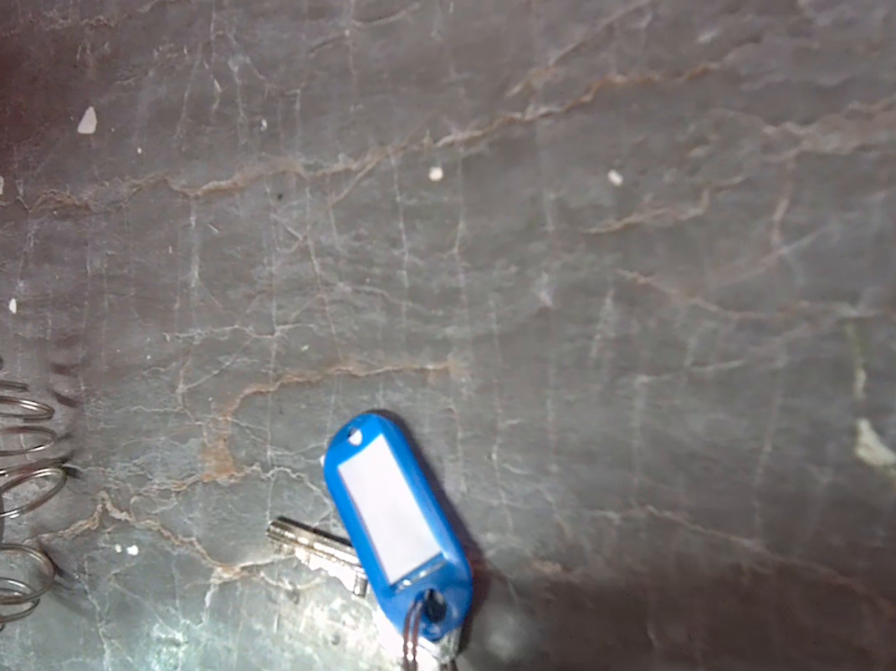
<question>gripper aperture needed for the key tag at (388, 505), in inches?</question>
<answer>0.9 in</answer>
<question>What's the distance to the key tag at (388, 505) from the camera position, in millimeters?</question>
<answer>123 mm</answer>
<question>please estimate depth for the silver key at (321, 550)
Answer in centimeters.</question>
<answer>13.5 cm</answer>
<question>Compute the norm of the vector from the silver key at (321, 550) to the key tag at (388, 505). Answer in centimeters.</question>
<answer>2.4 cm</answer>
